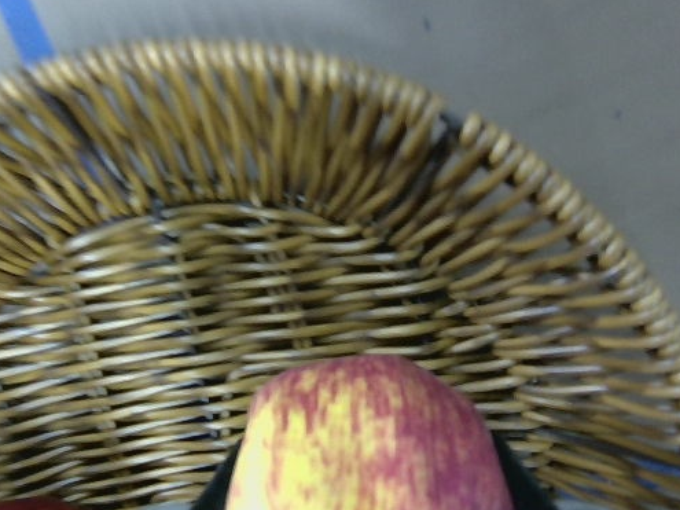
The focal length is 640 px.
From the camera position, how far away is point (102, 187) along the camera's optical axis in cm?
17.8

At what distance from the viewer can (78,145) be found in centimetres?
16.3

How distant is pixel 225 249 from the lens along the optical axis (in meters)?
0.186

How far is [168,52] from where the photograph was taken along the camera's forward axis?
0.141m

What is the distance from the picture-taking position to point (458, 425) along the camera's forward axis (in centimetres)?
11.9

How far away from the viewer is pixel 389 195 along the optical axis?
167 millimetres

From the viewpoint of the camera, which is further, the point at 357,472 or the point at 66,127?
the point at 66,127

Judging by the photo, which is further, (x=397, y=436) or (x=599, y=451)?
(x=599, y=451)

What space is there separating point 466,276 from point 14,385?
0.143m

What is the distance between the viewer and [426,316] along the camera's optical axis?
189 mm

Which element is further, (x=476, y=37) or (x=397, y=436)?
(x=476, y=37)

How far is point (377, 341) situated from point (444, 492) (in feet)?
0.277

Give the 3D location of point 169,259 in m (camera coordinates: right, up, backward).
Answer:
(-0.050, -0.001, -0.188)

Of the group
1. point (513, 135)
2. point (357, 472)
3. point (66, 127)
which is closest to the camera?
point (357, 472)

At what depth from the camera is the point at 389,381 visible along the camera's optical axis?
0.123 m

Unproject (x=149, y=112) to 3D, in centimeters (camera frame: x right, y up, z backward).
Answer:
(-4.7, 3.5, -15.7)

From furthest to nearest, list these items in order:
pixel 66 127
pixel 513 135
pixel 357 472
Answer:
1. pixel 513 135
2. pixel 66 127
3. pixel 357 472

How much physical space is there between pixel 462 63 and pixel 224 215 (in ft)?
0.257

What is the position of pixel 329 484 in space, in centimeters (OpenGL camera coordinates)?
(-0.2, -3.8, -10.6)

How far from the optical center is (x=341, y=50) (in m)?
0.176

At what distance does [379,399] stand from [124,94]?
92 mm

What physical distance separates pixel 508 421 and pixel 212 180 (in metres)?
0.112

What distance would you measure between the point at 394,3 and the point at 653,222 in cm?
9.3
